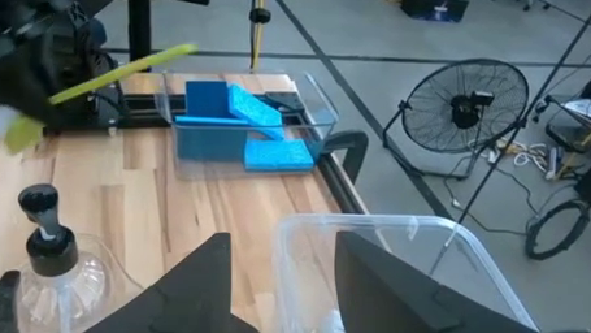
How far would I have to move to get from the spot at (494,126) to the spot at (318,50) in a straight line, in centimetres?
It's about 145.9 cm.
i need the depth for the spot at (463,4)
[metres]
Around 4.216 m.
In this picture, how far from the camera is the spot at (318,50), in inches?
Maybe 124.1 in.
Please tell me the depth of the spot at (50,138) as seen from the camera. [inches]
About 23.2 in from the camera.
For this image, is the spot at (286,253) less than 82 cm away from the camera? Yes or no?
Yes.
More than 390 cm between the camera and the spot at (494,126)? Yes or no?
No.
